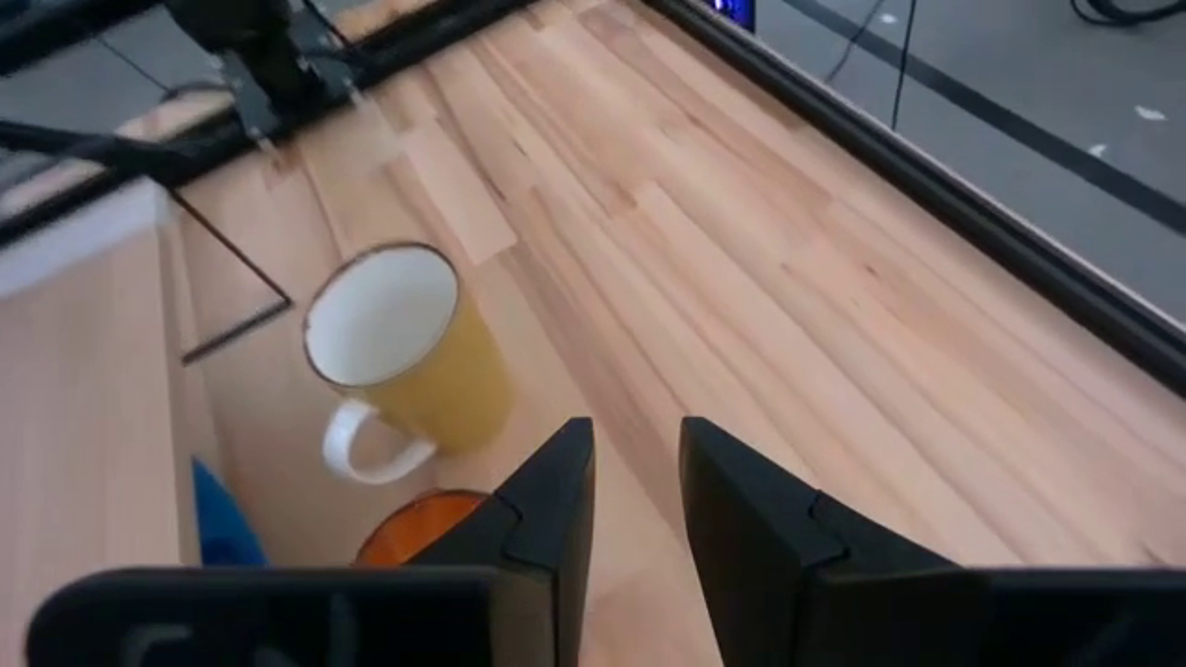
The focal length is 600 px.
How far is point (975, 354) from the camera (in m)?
0.369
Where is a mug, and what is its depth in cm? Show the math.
Pixel: (401, 349)
Edges: (334, 385), (485, 323)
Apparent size = sqrt((485 - 334)**2 + (385 - 323)**2) = 163 px
Physical size ~ 8.6 cm
Distance from the camera = focal length * physical size / apparent size = 600 * 8.6 / 163 = 31.7 cm
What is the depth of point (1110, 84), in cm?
154.0
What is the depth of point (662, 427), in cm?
38.4
